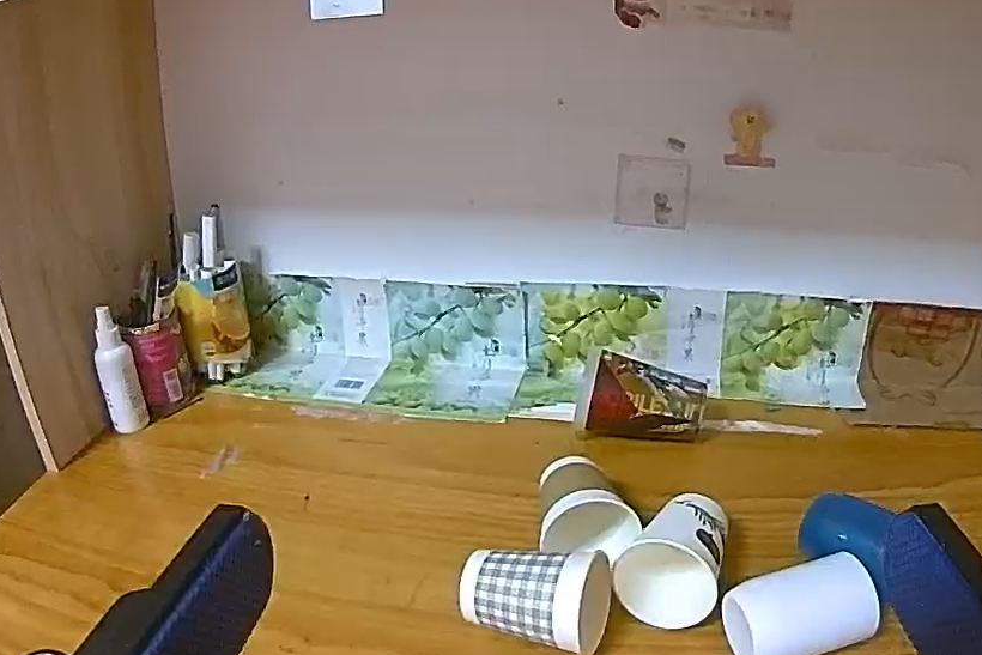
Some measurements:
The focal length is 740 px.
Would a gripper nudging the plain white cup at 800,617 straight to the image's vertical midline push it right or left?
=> left
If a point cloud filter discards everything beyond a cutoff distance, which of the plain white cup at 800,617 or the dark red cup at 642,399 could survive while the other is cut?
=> the plain white cup
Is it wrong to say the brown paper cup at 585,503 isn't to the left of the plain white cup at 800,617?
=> yes
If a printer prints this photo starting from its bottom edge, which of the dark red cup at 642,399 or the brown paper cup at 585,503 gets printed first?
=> the brown paper cup
